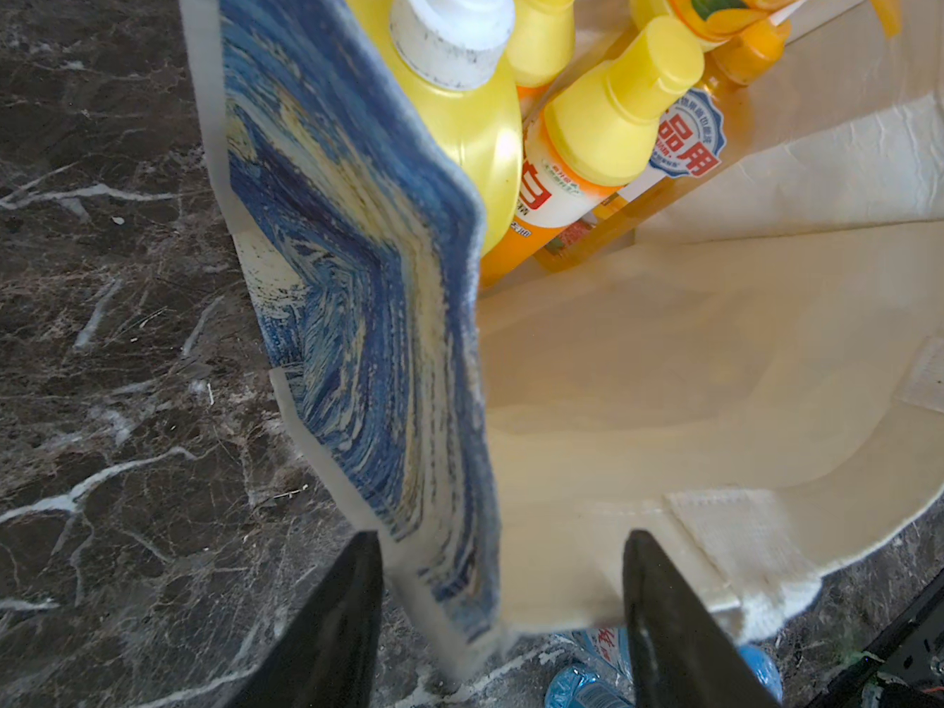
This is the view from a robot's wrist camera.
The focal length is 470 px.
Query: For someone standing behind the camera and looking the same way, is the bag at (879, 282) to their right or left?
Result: Right
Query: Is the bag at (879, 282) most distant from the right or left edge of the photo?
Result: Left
